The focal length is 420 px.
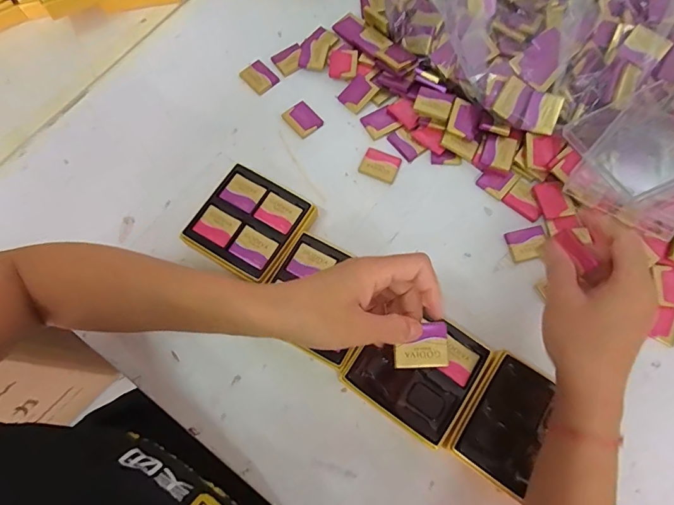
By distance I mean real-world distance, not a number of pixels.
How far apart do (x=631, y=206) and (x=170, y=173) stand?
1.576 feet

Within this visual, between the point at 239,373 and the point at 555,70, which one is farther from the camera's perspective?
the point at 555,70

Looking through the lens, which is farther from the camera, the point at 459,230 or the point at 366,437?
the point at 459,230

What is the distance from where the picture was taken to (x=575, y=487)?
0.257m

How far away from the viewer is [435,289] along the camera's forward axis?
29.7cm

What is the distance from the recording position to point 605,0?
0.431 m

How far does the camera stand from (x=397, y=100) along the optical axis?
47.7 cm

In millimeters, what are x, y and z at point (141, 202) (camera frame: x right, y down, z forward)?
(-213, -54, 456)

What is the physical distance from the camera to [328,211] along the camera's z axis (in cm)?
44.1

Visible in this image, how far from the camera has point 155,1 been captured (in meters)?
0.540

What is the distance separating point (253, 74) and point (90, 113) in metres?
0.199

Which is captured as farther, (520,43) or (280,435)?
(520,43)

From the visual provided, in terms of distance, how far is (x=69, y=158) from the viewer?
474 millimetres

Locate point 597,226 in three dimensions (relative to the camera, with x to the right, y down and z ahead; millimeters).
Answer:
(197, -20, 316)

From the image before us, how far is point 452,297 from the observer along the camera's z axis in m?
0.400

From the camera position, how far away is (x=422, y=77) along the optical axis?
45.8cm

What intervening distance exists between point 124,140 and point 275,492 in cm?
41.0

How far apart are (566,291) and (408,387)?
148 millimetres

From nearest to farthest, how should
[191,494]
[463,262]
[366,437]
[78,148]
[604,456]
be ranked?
[604,456]
[191,494]
[366,437]
[463,262]
[78,148]

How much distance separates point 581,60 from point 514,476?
403 mm

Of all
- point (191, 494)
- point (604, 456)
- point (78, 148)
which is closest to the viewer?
point (604, 456)

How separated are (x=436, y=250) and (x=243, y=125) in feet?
0.854

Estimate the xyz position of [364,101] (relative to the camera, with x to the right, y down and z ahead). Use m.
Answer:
(0.031, -0.174, 0.481)
